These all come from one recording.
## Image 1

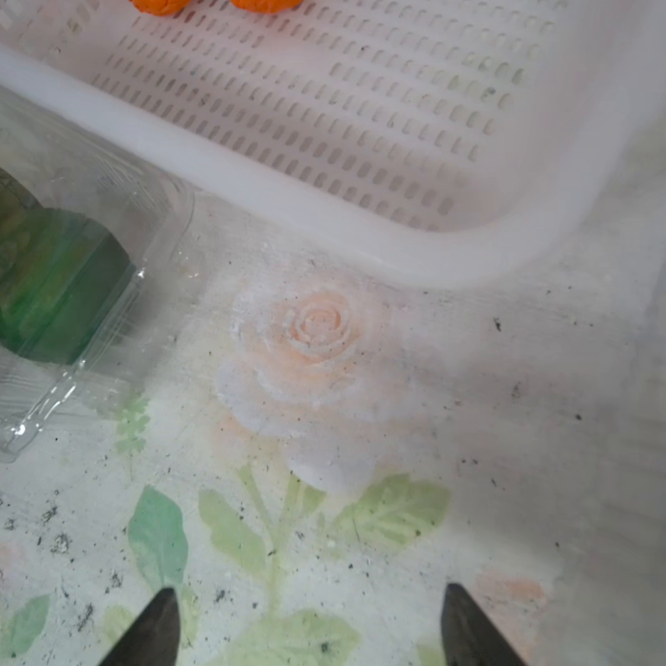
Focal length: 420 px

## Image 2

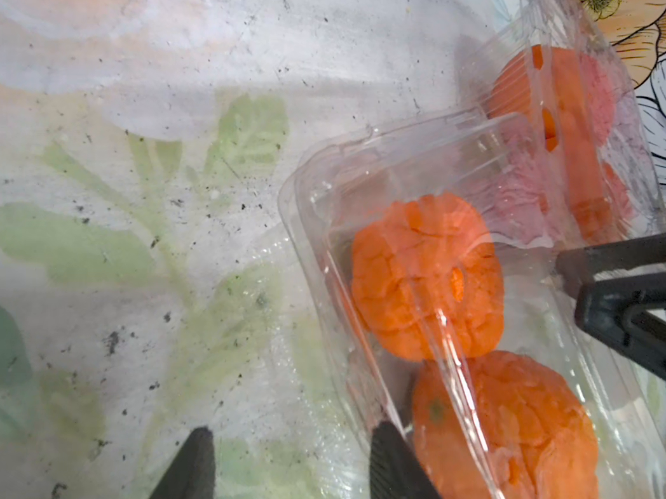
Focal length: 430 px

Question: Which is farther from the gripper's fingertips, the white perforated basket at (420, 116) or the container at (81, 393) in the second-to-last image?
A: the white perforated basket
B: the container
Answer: A: the white perforated basket

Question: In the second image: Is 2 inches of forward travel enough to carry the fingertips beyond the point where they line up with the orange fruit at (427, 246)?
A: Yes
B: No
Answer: B: No

